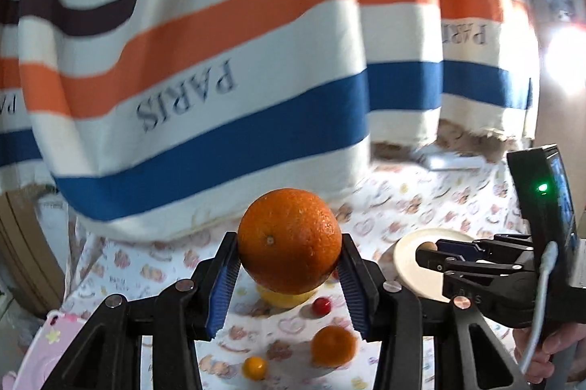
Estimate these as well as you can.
Q1. If I pad the canvas so the cream plate @ (426,282) ends up centred, which side needs the extra padding, right or left?
(A) right
(B) left
A1. A

Q2. Suppose the image is cut down the middle and the two halves trade places. Would the part of the cream plate @ (426,282) then sit in the left-hand half?
(A) no
(B) yes
A2. B

Q3. To fix the centring error on the bear-print cloth @ (399,199), should the camera be rotated left or right?
(A) right
(B) left
A3. A

